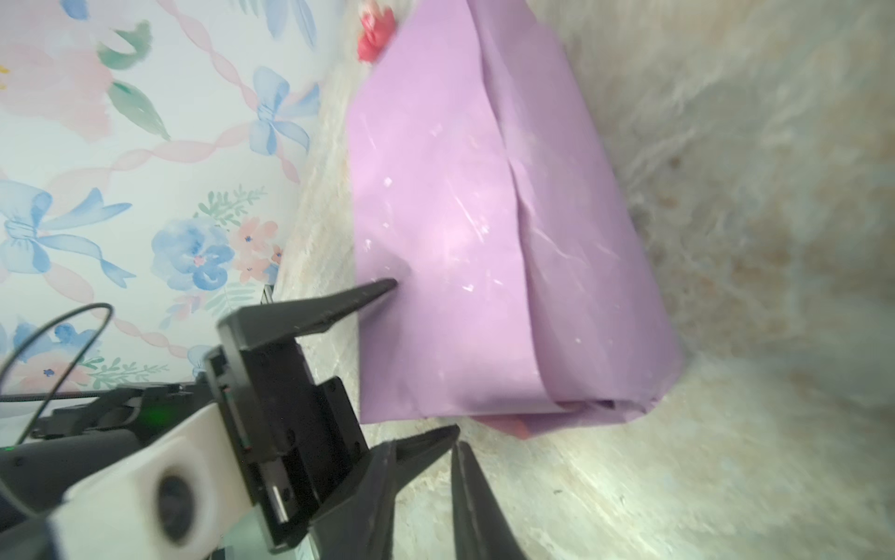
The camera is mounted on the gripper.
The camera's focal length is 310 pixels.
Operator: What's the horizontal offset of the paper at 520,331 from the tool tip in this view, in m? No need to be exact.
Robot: 0.03 m to the right, roughly.
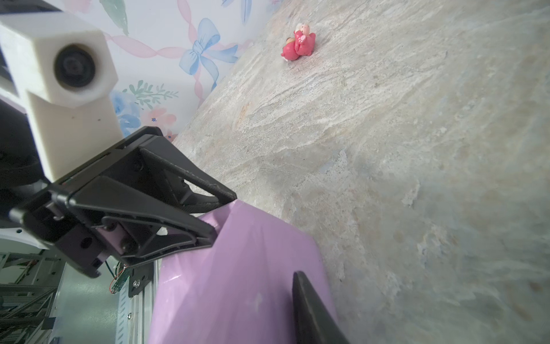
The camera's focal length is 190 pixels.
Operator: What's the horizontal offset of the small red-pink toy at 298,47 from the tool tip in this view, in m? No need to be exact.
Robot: 0.07 m to the right, roughly.
